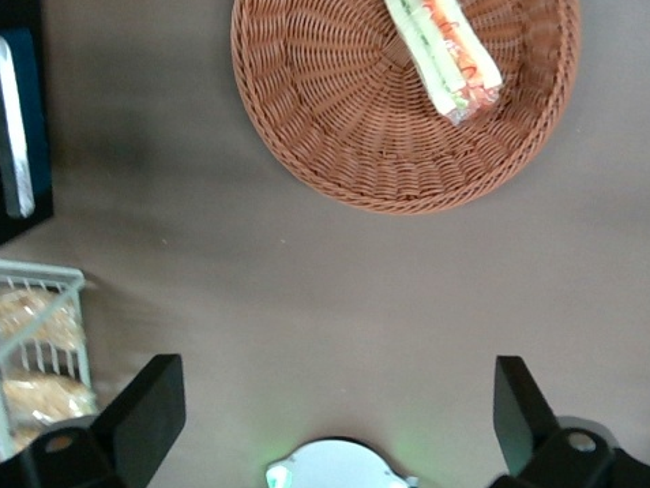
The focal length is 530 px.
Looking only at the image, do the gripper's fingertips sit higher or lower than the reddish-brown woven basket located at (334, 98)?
Lower
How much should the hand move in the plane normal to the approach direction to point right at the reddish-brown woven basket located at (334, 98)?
Left 1.3 inches, up 3.3 inches
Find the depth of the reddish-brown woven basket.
20.0 inches
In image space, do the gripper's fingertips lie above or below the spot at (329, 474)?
Above
